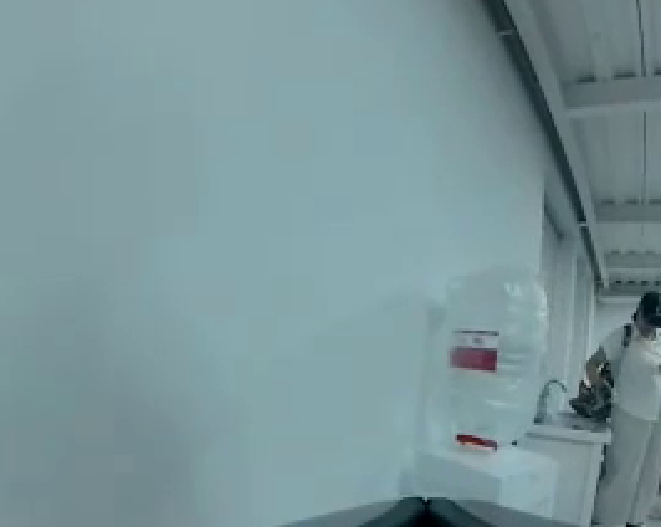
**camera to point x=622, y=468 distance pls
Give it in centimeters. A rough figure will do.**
156 centimeters

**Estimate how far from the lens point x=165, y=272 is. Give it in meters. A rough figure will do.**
0.58 meters

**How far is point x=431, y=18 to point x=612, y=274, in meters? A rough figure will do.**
4.05 meters

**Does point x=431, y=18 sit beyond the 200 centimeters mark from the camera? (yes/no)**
no

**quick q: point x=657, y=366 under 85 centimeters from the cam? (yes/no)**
no

